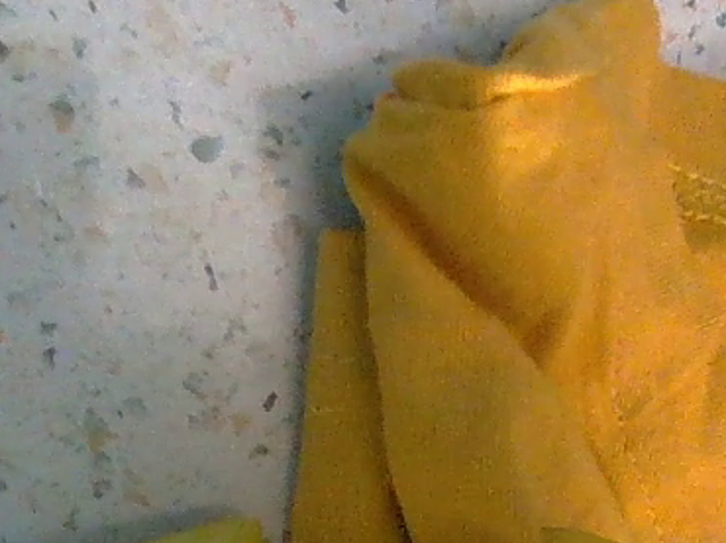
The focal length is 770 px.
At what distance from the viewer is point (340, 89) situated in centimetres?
9.4

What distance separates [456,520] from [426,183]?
0.128 ft

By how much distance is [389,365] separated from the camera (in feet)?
0.29

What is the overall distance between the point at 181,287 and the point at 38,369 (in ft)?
0.06

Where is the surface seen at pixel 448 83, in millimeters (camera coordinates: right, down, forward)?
(10, -21, 87)

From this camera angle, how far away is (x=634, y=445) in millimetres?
112

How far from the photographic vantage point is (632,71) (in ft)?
0.35

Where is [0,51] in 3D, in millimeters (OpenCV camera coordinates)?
(-36, -22, 77)

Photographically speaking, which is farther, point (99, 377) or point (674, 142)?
point (674, 142)

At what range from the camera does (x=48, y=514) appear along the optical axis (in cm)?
8.4

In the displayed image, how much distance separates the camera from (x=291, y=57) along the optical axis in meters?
0.09

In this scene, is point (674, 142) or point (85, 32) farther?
point (674, 142)

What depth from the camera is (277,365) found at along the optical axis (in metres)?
0.09

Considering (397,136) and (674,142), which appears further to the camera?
(674,142)

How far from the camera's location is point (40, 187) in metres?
0.08

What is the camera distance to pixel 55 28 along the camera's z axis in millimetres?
79

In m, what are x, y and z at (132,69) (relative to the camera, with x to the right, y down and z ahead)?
(-0.025, -0.022, 0.083)

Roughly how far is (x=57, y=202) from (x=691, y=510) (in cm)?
10.3

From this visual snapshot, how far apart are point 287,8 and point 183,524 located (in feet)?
0.20

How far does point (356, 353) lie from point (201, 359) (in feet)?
0.06

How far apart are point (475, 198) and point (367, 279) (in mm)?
16
